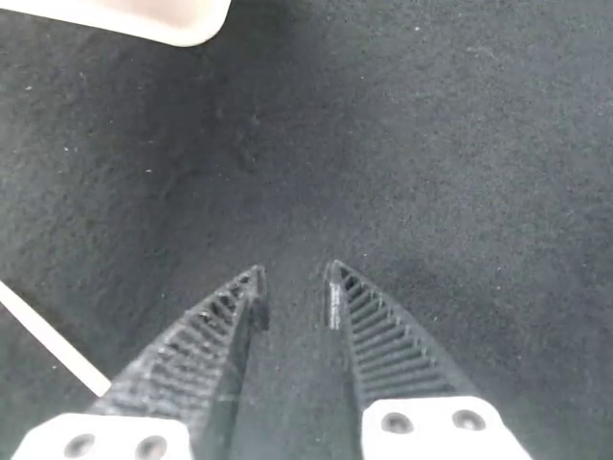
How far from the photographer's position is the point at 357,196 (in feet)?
0.594

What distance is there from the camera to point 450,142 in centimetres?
18.6

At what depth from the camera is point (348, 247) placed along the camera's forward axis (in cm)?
17.6

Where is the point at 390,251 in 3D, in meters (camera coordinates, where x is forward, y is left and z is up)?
(0.176, -0.036, -0.011)

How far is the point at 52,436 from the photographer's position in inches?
2.85

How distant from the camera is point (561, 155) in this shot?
0.183m

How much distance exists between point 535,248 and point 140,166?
166mm

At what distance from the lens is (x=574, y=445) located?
159 mm

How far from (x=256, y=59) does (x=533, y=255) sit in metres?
0.143

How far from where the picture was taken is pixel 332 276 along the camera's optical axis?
0.422ft

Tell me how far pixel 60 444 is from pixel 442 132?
170 mm

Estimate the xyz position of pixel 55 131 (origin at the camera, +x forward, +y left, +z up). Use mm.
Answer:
(189, 106, 40)

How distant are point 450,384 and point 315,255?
94 millimetres

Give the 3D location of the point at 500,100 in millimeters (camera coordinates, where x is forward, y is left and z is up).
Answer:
(190, -86, 54)

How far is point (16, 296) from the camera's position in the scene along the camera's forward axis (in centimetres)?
17.2

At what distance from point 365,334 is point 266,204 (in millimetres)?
91

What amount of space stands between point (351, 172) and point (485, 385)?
3.81 inches

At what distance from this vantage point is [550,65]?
0.193 m
